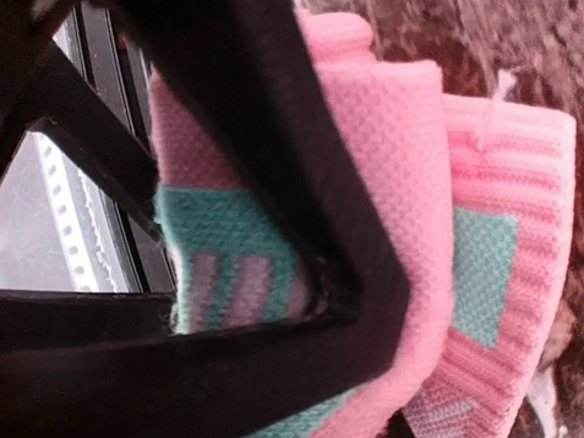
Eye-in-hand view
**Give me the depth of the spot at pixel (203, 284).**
2.4 in.

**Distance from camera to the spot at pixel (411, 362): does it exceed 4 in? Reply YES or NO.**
NO.

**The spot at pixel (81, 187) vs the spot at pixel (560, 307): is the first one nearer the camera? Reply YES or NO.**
NO.

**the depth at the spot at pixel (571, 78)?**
2.2 in.

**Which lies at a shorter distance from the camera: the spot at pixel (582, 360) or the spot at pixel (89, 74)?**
The spot at pixel (582, 360).

